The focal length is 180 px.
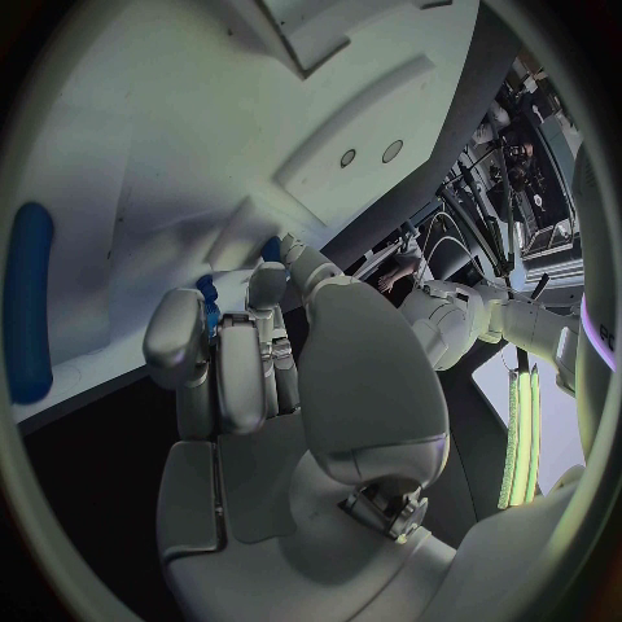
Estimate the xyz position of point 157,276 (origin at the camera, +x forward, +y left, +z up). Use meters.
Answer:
(0.083, 0.090, 0.017)

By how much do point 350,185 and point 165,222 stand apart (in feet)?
0.429

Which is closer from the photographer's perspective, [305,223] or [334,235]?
[305,223]

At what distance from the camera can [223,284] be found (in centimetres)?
15.2

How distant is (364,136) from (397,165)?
8.0 cm

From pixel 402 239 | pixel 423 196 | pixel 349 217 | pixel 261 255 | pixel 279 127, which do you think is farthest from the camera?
pixel 402 239

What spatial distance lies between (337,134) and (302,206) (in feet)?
0.187

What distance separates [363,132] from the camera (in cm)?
7.9

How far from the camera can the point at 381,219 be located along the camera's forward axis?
31.0cm

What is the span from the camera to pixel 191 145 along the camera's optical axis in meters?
0.043

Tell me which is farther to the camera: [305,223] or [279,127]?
[305,223]

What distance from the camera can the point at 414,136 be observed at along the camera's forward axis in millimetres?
102

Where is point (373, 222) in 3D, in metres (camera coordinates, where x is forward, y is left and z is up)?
(0.297, -0.127, 0.132)

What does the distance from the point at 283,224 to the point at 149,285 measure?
0.098 m

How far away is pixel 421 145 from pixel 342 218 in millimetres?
107

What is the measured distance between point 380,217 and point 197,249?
0.998 ft

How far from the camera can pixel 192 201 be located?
0.065 meters

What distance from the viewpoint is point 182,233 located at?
0.246 ft

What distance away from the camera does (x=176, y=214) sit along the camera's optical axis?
0.064 meters

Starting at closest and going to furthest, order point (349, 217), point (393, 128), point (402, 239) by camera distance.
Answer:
point (393, 128) < point (349, 217) < point (402, 239)

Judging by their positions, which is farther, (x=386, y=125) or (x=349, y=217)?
(x=349, y=217)

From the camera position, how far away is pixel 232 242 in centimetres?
10.2

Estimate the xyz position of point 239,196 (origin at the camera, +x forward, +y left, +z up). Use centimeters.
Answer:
(8.2, 3.6, 4.9)
